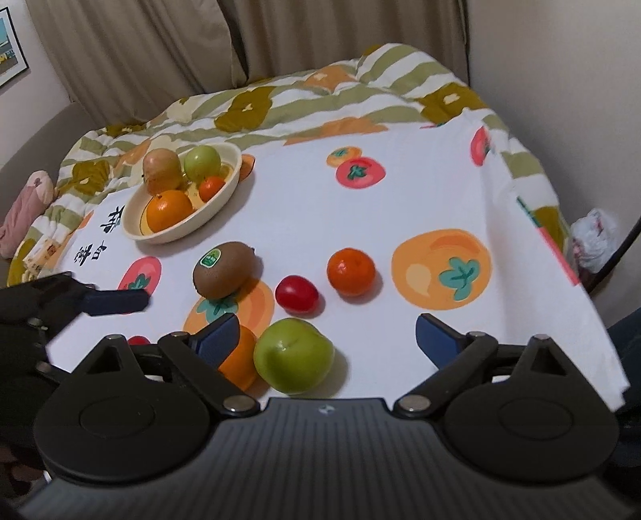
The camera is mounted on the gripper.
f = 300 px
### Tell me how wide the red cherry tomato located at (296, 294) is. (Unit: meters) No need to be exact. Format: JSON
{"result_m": 0.04}

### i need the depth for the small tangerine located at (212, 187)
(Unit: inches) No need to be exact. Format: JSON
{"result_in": 14}

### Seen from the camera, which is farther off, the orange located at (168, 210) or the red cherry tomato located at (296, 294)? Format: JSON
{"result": "orange"}

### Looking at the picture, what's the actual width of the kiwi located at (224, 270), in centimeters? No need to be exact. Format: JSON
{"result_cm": 5}

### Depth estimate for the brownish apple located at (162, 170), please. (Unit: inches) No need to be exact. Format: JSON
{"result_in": 15}

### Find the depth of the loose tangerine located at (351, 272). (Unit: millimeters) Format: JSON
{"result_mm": 231}

